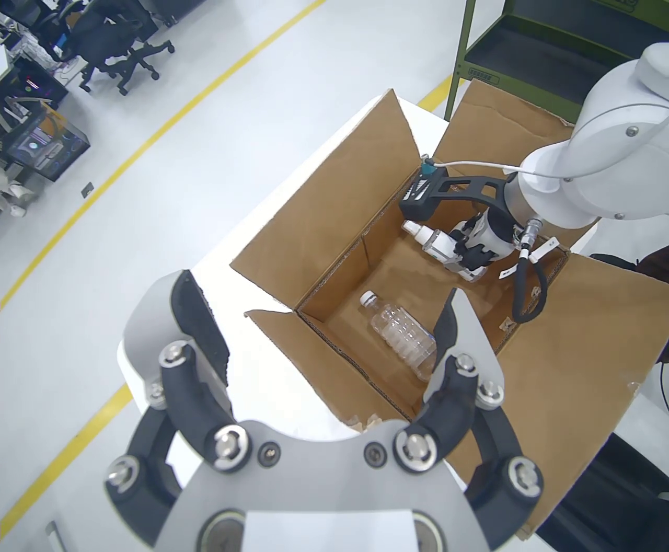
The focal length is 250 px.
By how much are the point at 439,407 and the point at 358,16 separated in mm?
2652

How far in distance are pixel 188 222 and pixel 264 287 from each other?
1.444 meters

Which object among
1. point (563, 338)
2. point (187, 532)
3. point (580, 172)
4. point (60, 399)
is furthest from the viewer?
point (60, 399)

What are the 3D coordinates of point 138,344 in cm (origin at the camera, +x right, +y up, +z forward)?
(-6.5, -2.3, 8.5)

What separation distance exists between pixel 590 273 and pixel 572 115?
0.788 metres

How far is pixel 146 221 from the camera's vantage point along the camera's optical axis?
1.590 meters

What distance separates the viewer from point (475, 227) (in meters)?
0.312

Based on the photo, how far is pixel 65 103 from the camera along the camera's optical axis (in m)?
2.419

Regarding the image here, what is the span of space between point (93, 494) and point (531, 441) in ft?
6.288

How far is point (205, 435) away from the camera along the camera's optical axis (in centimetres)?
6.3

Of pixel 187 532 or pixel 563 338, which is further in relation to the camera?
pixel 563 338

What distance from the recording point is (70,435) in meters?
1.260

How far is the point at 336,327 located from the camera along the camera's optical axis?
1.641 feet

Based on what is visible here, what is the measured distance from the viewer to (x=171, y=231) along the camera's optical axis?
4.984ft

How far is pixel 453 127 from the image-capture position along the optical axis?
34.1cm

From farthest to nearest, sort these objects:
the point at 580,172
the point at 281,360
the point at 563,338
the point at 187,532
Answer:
the point at 281,360 → the point at 563,338 → the point at 580,172 → the point at 187,532

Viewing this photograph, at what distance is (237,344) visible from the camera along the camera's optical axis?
1.789ft

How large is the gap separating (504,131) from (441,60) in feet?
5.616

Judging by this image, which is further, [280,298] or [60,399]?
[60,399]

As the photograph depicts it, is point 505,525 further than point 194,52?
No

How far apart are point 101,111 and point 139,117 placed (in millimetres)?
623

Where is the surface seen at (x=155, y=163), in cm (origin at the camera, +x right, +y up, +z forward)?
(-122.6, 82.4, 174.0)

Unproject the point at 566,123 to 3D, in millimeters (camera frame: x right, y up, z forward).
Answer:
(274, 177, 259)
